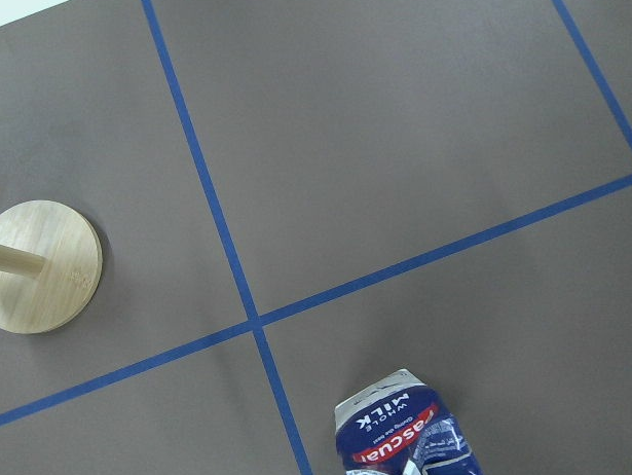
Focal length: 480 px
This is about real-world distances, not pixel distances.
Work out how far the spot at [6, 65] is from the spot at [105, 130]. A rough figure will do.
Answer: Approx. 139mm.
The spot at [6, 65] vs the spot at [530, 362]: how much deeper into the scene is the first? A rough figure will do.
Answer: Approx. 82mm.
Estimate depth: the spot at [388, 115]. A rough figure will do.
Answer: Approx. 476mm.
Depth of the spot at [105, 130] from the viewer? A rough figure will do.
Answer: Approx. 487mm.
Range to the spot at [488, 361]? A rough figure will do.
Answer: Approx. 427mm.
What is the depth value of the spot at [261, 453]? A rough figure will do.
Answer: Approx. 420mm.
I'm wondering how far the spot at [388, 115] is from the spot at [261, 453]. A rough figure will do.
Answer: Approx. 339mm.
